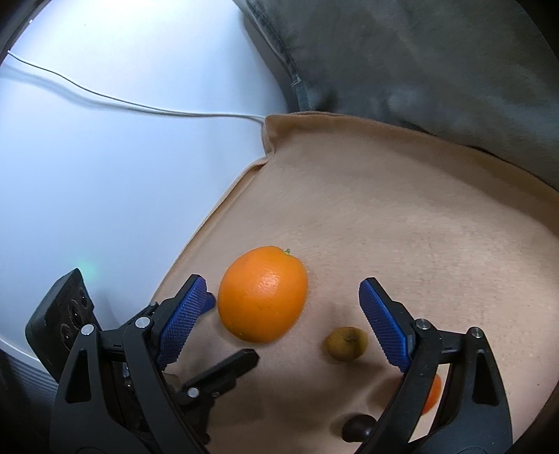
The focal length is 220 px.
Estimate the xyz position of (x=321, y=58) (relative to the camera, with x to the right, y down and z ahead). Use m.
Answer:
(0.040, -0.161, 0.167)

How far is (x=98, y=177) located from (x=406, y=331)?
0.852ft

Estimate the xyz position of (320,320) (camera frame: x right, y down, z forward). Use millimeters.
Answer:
(29, 73, 144)

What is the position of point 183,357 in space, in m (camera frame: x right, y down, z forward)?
(-0.109, 0.153, 0.187)

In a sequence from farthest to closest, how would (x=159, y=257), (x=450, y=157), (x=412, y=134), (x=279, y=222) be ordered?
1. (x=159, y=257)
2. (x=279, y=222)
3. (x=412, y=134)
4. (x=450, y=157)

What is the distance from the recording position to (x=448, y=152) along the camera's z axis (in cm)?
13.2

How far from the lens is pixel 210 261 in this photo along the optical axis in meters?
0.231

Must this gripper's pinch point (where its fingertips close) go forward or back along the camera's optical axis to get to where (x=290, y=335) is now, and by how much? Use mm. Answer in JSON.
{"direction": "forward", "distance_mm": 20}

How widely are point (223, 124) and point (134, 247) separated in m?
0.174

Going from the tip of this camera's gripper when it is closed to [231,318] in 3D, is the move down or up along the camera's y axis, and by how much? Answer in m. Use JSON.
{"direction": "down", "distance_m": 0.028}

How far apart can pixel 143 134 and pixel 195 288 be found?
16.7cm

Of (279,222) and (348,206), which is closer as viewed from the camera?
(348,206)

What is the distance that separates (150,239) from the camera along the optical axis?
8.56 inches

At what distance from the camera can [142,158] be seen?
0.583 feet

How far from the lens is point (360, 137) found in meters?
0.190

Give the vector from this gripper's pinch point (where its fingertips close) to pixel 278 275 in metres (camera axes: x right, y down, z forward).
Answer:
(-0.003, -0.002, 0.004)

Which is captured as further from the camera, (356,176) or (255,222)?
(255,222)

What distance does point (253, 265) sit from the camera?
13.7 cm

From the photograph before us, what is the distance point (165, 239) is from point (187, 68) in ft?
0.637

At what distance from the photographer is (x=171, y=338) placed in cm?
6.8

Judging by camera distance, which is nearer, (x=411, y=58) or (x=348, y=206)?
(x=411, y=58)

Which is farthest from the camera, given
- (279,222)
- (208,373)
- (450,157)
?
(279,222)

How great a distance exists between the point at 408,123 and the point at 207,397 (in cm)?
25.5

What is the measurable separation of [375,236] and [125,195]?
0.237 m

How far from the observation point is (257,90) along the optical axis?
0.223 meters

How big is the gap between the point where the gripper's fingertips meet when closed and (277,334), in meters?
0.042

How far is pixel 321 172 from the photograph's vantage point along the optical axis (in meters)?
0.208
